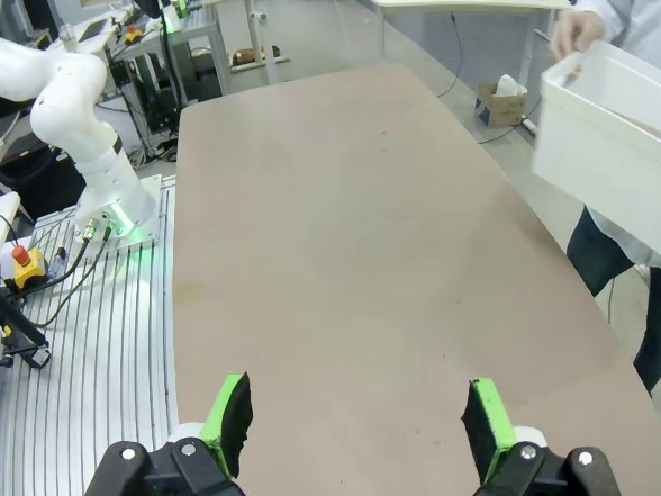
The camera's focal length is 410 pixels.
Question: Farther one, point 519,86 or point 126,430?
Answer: It would be point 519,86.

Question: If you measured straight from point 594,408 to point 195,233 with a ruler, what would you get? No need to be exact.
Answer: It comes to 0.7 m.

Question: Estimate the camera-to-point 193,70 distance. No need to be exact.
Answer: Estimated at 2.4 m.

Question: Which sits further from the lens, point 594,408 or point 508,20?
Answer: Point 508,20, I'd say.

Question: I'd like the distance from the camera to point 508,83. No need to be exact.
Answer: I'd say 2.2 m.

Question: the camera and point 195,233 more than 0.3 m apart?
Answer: yes

